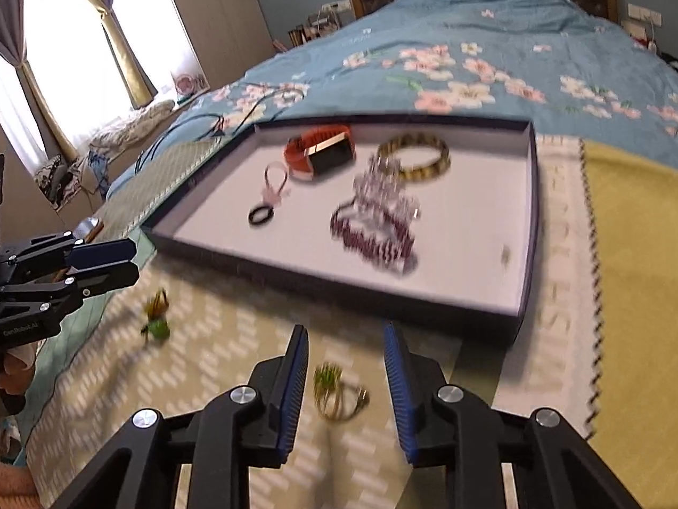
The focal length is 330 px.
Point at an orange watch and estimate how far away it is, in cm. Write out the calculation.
Location: (326, 148)
Edges: (288, 165), (351, 136)
Size in the image = √((351 - 288)² + (165 - 136)²) = 69 px
Physical size ≈ 6.1 cm
Depth = focal length · physical size / size in the image = 330 · 6.1 / 69 = 29.2 cm
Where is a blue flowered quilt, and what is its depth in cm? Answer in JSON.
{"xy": [509, 51], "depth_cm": 70.1}
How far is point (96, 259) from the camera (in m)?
0.194
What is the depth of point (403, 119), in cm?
27.6
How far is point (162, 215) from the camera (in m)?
0.274
